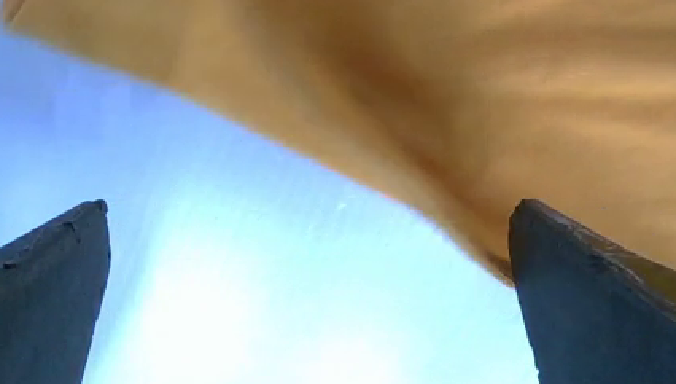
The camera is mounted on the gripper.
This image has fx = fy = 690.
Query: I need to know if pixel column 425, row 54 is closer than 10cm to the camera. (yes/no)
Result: no
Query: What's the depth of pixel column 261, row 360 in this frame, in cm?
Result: 20.6cm
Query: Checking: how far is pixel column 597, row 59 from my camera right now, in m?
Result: 0.156m
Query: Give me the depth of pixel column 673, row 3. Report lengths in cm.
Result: 14.8cm
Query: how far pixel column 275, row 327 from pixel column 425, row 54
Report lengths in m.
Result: 0.090m
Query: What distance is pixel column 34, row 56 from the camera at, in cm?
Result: 15.4cm
